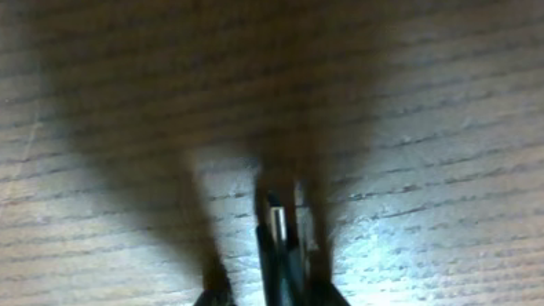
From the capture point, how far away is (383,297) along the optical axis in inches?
3.76

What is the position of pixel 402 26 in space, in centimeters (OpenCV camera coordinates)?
(1.8, -1.8, 6.4)

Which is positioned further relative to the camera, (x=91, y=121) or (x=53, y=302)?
(x=53, y=302)

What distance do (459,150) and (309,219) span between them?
0.028 metres

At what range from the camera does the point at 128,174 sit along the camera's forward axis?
0.251 feet

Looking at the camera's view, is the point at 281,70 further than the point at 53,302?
No

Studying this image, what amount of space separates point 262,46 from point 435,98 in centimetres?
2.8

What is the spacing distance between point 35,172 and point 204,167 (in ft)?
0.097

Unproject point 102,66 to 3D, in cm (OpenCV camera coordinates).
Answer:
(-2.5, -1.3, 6.6)

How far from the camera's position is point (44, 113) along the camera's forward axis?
7.0 cm

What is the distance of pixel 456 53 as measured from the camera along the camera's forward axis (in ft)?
0.217

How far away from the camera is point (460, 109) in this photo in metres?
0.071

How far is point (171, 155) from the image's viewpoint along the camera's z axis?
0.075 m

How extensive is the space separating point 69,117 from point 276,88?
0.033m

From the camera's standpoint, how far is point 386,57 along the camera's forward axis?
6.6 centimetres

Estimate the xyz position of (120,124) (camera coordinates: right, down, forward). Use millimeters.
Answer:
(-24, -5, 71)

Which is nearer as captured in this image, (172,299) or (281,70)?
(281,70)

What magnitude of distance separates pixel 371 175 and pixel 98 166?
0.047m

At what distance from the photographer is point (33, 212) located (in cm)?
8.0

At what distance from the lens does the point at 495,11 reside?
0.063 meters
